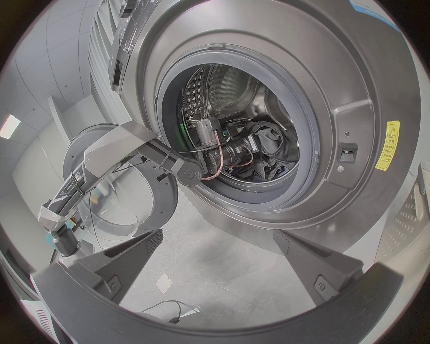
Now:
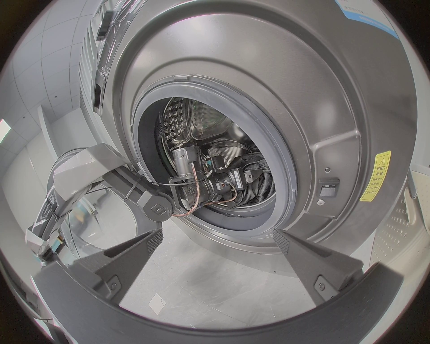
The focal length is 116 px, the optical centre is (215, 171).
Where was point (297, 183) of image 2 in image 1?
[320, 146]
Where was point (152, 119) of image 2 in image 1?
[176, 91]
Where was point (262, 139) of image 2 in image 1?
[290, 101]
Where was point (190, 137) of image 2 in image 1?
[207, 116]
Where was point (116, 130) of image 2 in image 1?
[136, 105]
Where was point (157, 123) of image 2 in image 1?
[180, 97]
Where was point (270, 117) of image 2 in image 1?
[297, 82]
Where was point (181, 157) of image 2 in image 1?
[204, 127]
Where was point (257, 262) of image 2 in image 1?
[269, 241]
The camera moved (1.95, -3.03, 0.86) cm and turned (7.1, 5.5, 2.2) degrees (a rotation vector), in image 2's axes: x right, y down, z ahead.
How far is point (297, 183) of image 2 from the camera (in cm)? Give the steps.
Match in image 1: (320, 146)
Lens distortion: too large to triangulate
Estimated depth ≈ 10.3 cm
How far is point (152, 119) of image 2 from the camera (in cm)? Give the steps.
Match in image 1: (176, 91)
Lens distortion: too large to triangulate
Estimated depth ≈ 19.9 cm
